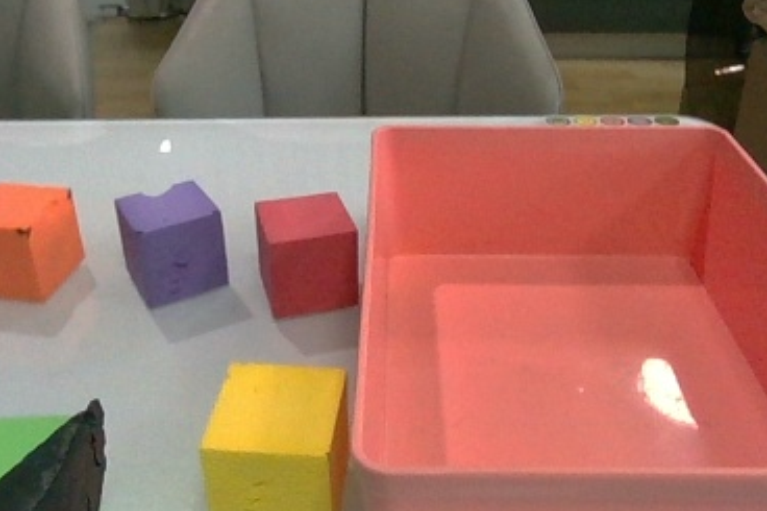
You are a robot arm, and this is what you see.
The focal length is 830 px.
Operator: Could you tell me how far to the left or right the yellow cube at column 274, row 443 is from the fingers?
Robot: left: 4.2 centimetres
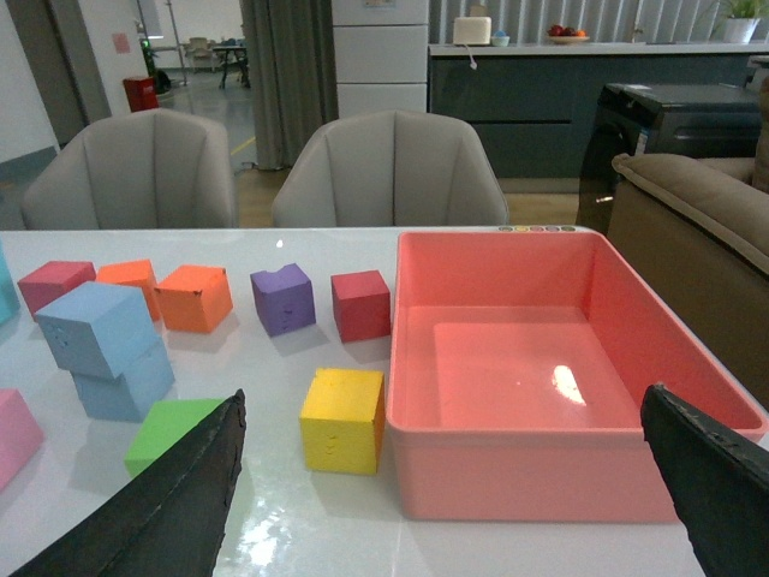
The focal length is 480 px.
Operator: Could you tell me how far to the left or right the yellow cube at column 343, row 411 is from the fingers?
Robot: left: 4.2 centimetres
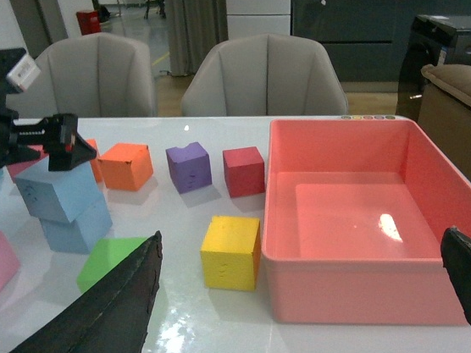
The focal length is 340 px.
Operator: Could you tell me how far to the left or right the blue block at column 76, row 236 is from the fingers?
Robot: left: 25.0 centimetres
